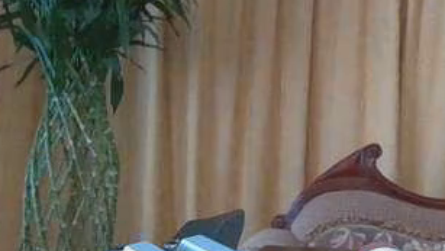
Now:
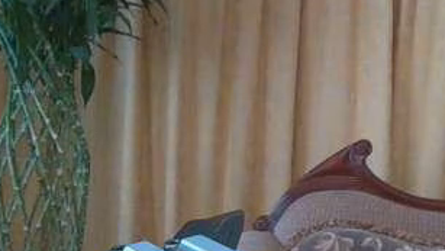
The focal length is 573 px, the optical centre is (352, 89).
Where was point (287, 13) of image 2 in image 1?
[300, 25]
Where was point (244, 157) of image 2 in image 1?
[259, 161]
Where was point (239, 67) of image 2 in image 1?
[255, 76]
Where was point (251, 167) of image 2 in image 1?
[266, 170]
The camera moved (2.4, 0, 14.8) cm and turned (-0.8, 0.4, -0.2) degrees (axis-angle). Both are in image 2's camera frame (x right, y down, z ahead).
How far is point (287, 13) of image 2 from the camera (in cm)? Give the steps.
Same point in image 1: (300, 25)
Lens distortion: small
With the camera's turn undone = (300, 25) rotated by (0.8, -0.4, 0.2) degrees = (296, 17)
Shift in x = 296 - 287 = 9 px, too small to triangulate
Depth by eye: about 243.3 cm
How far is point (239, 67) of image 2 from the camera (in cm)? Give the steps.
Same point in image 1: (255, 76)
Lens distortion: small
With the camera's turn undone = (255, 76) rotated by (0.8, -0.4, 0.2) degrees = (251, 68)
Shift in x = 251 - 239 = 12 px
Pixels from centre = 251 - 352 = -101 px
Depth = (focal length * move right - pixels from centre * move ahead) / shift = (573 * 2.4 - (-101) * 14.8) / 12 = (1375.2 - (-1494.8)) / 12 = 2870 / 12 = 239.2 cm
